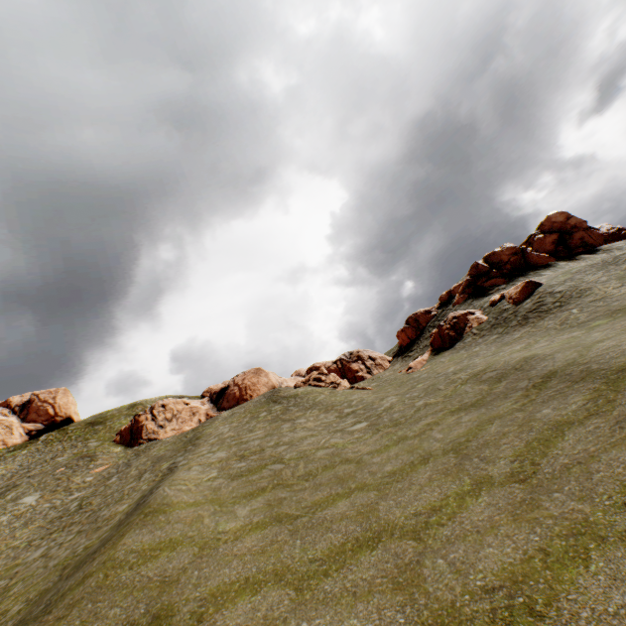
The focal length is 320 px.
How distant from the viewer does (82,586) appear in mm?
10155

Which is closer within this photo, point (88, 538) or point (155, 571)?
point (155, 571)

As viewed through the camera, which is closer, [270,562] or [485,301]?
[270,562]

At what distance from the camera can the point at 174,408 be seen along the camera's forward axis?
1908 inches

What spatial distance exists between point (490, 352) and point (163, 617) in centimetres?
2303

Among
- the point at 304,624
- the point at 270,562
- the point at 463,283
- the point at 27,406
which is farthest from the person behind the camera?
the point at 27,406

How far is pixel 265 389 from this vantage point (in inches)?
1849

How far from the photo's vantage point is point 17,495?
31.8 meters

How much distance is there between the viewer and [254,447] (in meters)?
21.5

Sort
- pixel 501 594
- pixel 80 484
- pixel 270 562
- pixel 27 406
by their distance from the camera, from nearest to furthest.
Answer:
pixel 501 594 → pixel 270 562 → pixel 80 484 → pixel 27 406

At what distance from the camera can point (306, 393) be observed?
33805mm

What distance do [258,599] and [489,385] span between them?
1370 centimetres

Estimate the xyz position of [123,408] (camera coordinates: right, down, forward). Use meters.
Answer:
(-39.52, 19.96, 66.06)

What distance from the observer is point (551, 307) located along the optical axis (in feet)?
79.9

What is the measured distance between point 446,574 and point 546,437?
5346 mm

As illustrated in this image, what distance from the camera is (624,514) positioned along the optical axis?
5.79 metres

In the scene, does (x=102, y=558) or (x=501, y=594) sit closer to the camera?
(x=501, y=594)

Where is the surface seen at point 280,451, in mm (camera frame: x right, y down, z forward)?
(-1968, 8364, 19063)

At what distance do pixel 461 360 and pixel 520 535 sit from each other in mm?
20659

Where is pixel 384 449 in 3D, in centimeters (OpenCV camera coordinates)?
(327, 629, 1457)

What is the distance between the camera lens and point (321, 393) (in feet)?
107

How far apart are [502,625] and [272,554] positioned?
6279 millimetres

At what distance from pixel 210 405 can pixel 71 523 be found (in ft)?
85.8
